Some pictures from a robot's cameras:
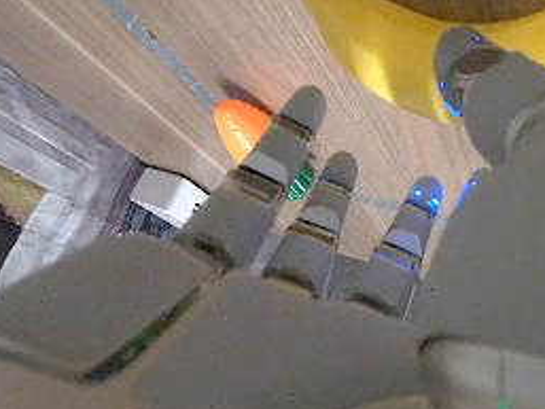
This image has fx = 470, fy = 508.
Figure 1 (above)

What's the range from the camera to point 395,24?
6.7 in

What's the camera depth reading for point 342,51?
7.4 in

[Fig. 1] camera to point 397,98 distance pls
7.0 in

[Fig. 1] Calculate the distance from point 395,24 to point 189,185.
19.4 in

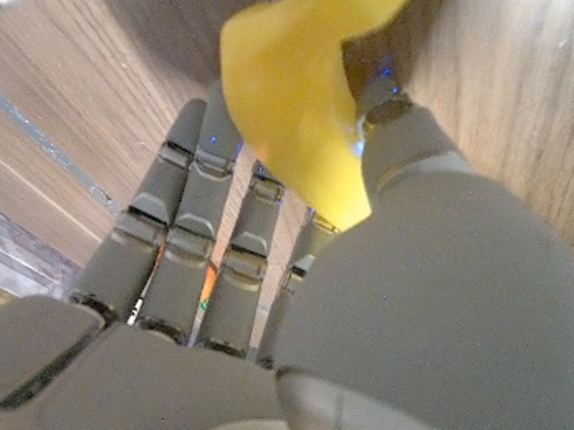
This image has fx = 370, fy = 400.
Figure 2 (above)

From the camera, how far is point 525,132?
4.1 in

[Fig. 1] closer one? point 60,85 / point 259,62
point 259,62

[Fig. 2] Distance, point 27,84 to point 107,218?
3.6 in

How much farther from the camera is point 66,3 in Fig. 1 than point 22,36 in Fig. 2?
8.4 in

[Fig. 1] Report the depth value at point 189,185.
25.3 in

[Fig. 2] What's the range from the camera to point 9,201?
9.8 in

